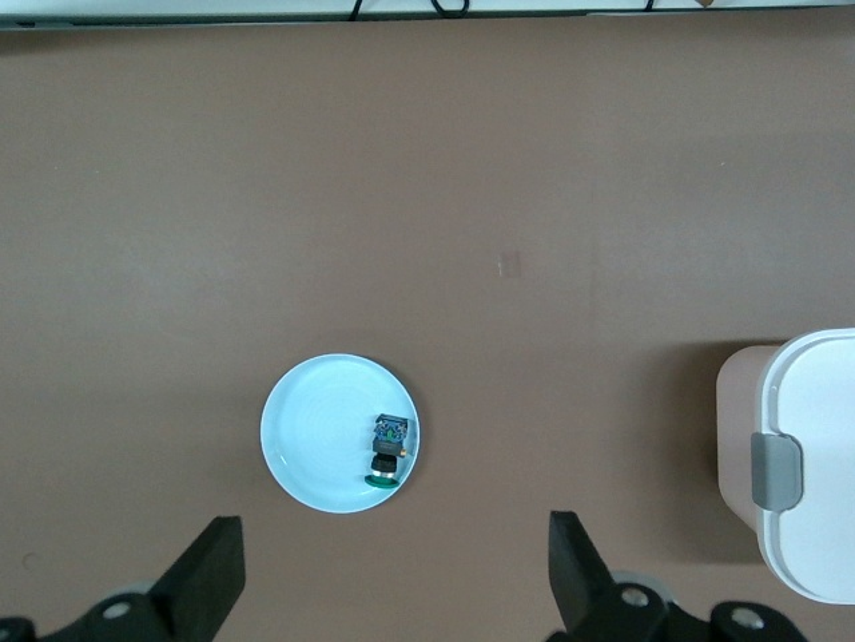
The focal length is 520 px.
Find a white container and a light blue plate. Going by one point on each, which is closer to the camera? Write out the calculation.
White container: at (788, 395), depth ≈ 44.0 cm
Light blue plate: at (322, 408), depth ≈ 61.0 cm
Depths: 44.0 < 61.0
Closer to the camera: white container
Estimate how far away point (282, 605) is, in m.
0.620
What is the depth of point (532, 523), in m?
0.604
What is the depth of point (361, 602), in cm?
61.5
